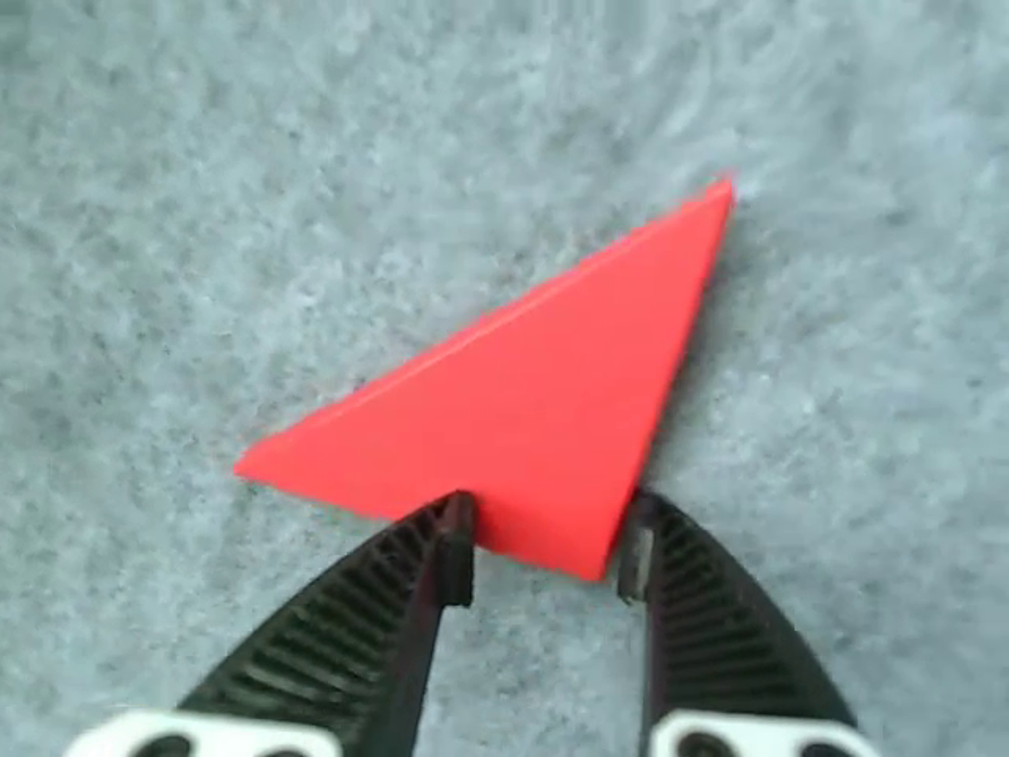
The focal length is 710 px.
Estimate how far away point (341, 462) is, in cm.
11.9
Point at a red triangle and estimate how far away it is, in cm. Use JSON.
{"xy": [530, 410], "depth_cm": 11.1}
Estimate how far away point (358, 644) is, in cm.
8.8
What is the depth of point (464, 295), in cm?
11.9
